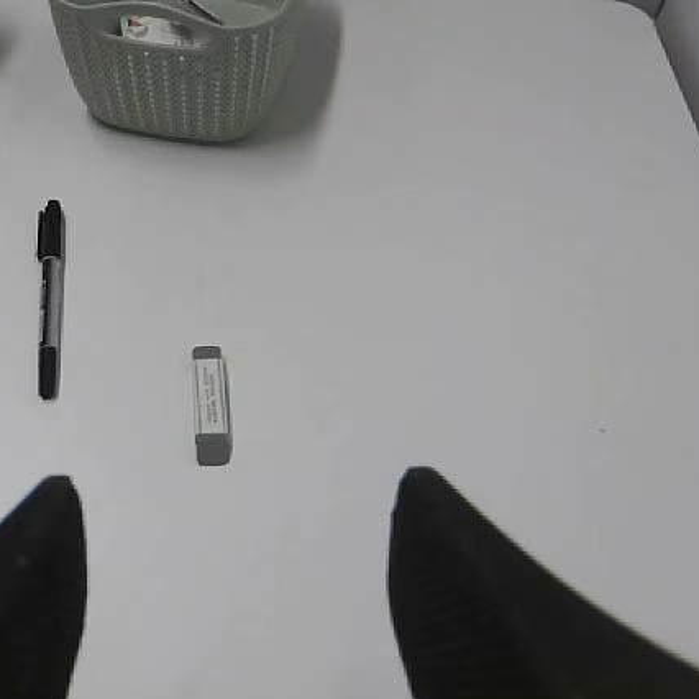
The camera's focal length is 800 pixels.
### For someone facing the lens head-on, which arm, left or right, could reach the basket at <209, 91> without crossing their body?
Right.

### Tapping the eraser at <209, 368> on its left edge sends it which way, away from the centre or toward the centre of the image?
Toward the centre.

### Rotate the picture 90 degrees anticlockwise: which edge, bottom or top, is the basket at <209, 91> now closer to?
Bottom.

